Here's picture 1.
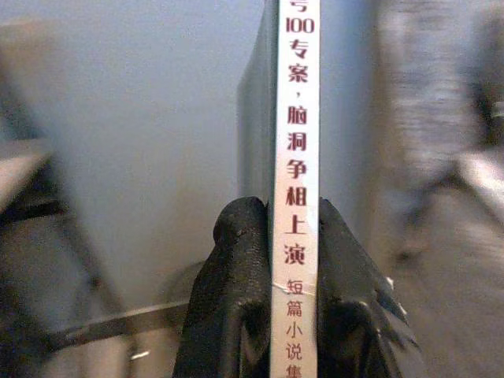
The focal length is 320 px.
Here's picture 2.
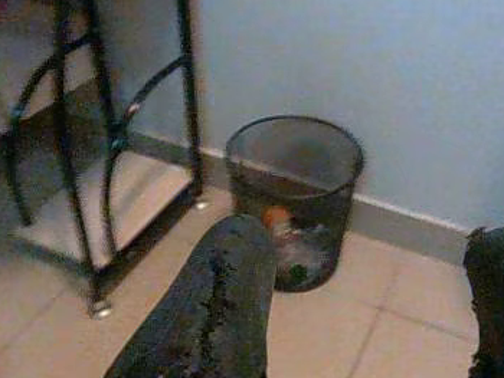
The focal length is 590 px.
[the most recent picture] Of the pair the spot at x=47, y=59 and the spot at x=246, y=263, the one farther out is the spot at x=47, y=59.
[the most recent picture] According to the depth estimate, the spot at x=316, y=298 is 108.1 centimetres from the camera.
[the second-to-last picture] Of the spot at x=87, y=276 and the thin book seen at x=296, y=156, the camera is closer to the thin book seen at x=296, y=156.
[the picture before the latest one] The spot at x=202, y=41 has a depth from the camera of 57.7 centimetres.
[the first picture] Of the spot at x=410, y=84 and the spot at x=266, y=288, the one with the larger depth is the spot at x=410, y=84.
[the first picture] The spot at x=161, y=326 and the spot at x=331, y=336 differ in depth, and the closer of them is the spot at x=331, y=336.
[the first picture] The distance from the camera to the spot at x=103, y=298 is 85.5 centimetres.
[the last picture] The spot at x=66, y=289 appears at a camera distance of 112.3 centimetres.
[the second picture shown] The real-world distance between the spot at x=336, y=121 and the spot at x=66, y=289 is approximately 58.4 centimetres.
